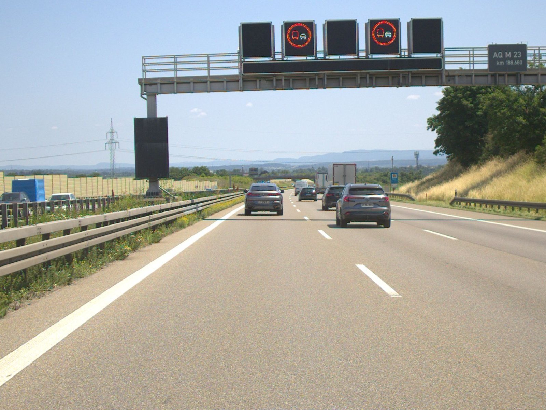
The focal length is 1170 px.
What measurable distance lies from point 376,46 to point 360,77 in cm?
154

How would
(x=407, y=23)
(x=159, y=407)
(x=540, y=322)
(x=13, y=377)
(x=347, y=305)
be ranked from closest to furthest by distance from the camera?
(x=159, y=407) → (x=13, y=377) → (x=540, y=322) → (x=347, y=305) → (x=407, y=23)

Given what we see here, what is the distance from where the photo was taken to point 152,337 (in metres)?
11.5

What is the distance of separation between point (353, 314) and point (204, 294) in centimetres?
308

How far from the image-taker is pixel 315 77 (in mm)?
53072

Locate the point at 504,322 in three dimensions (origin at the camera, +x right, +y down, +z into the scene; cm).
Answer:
(257, 129, 1299)

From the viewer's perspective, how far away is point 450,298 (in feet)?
51.1

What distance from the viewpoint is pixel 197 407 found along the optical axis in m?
7.85

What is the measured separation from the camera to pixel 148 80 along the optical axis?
53.0 metres

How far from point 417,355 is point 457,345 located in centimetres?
78

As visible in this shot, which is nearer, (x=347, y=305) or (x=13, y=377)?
(x=13, y=377)

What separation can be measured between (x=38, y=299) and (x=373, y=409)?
8095 millimetres

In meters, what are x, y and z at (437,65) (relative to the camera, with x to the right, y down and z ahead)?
(7.33, -6.16, 52.05)

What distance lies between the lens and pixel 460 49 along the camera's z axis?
52.0 metres

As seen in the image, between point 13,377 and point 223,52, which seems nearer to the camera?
point 13,377

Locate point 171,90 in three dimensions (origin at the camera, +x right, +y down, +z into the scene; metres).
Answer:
(-4.62, -5.18, 53.02)

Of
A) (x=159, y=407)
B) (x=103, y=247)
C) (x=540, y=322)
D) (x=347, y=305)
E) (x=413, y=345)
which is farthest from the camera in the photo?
(x=103, y=247)

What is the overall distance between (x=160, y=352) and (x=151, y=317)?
2732 mm

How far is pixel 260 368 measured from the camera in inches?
380

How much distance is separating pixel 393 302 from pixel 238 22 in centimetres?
3832

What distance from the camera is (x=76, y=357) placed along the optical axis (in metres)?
10.2

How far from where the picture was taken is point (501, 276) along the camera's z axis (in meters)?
19.1

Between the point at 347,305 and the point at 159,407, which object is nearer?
the point at 159,407
